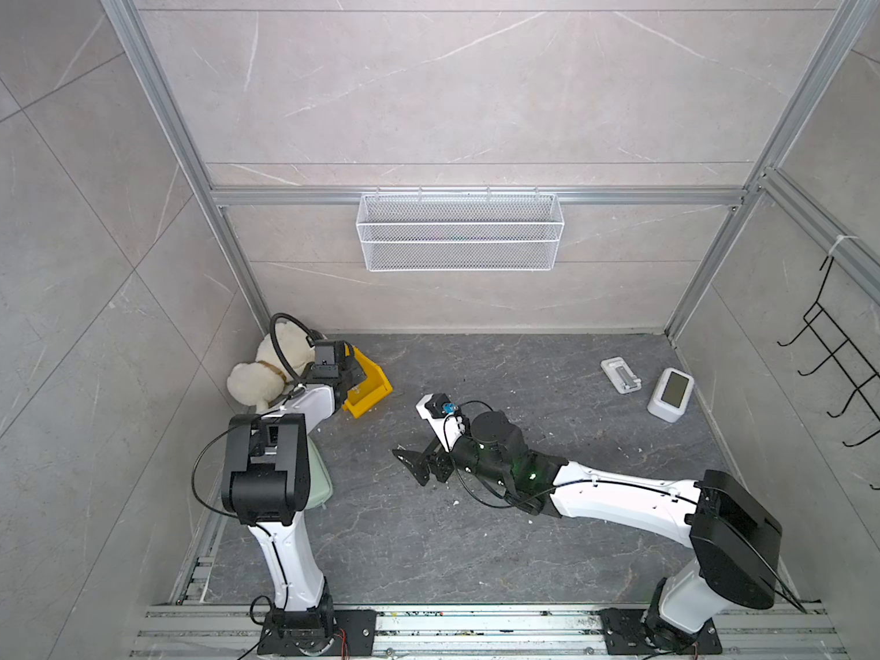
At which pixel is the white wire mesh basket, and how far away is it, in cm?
(401, 237), 90.5 cm
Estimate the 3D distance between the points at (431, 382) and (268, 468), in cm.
62.6
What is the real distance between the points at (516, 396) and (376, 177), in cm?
61.6
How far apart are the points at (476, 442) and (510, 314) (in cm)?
68.2
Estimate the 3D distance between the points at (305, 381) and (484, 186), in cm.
57.0
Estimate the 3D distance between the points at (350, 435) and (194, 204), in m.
0.613
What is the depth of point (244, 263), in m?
1.067
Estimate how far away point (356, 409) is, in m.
1.025
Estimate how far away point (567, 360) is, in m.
1.174
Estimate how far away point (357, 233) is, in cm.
87.7
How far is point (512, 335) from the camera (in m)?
1.236
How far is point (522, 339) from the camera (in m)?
1.223
